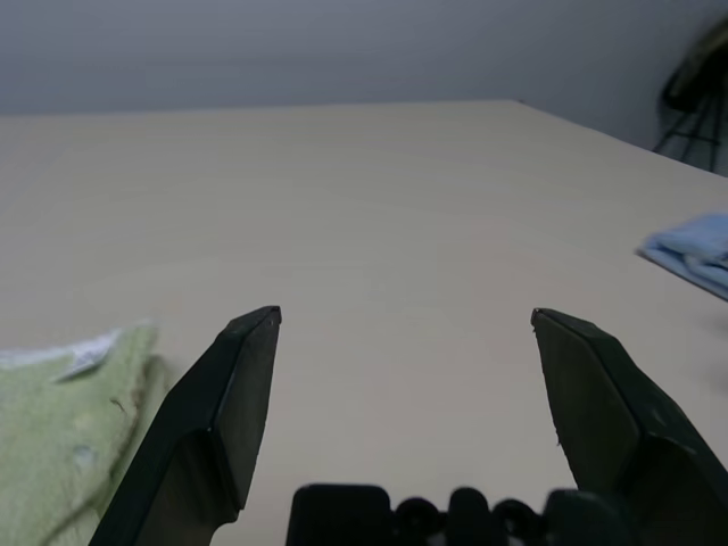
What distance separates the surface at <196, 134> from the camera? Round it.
31 in.
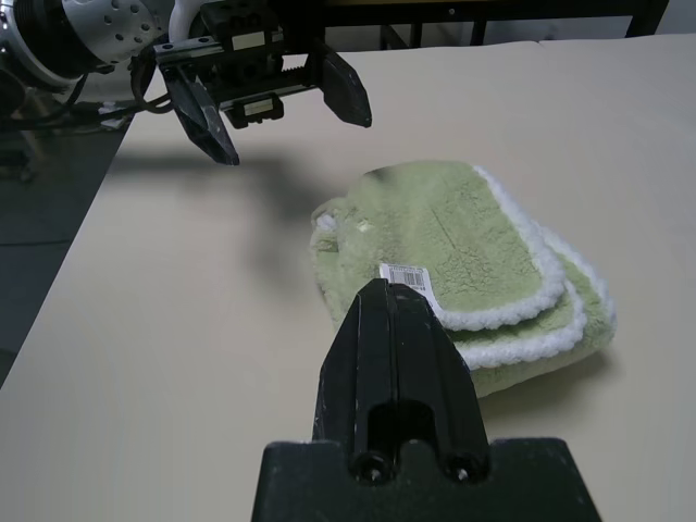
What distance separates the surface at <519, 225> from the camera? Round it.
9 in.
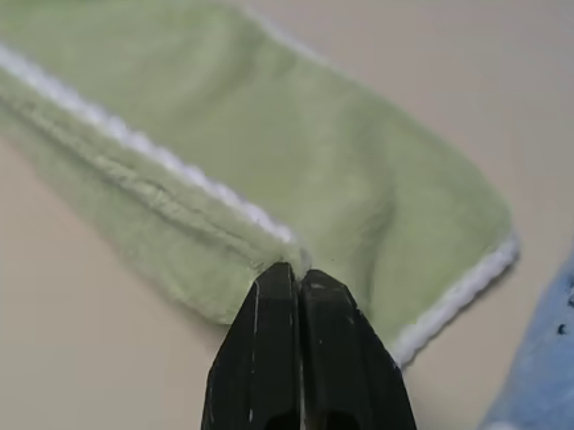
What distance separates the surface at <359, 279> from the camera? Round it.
8 in.
